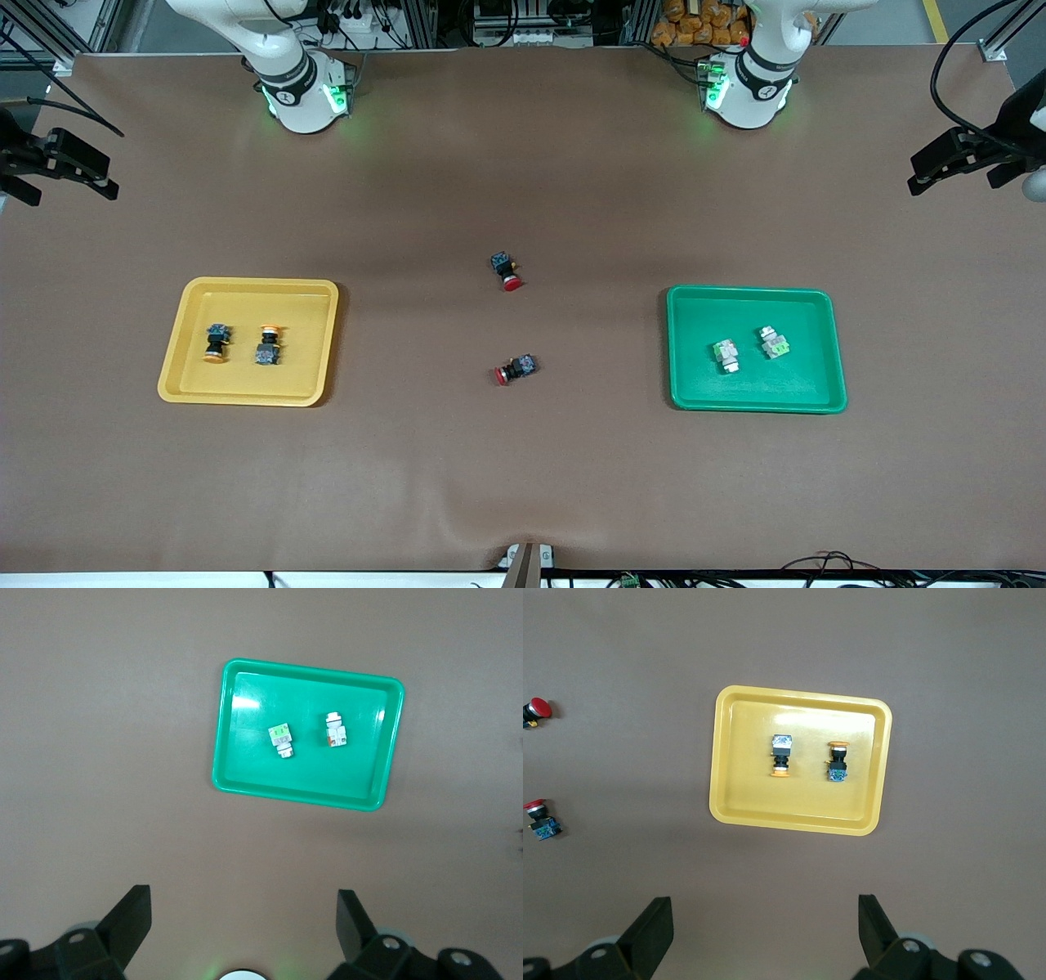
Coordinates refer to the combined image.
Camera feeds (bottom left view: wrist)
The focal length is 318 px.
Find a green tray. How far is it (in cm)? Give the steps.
Location: (237, 764)
Endpoints: (217, 724), (394, 746)
Size in pixels = sqrt((394 - 217)^2 + (746 - 724)^2) = 178 px
Real size: about 34.0 cm
Distance = focal length * real size / size in pixels = 318 * 34.0 / 178 = 60.7 cm
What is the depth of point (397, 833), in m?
0.649
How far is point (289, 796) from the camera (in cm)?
62.4
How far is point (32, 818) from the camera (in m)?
0.675
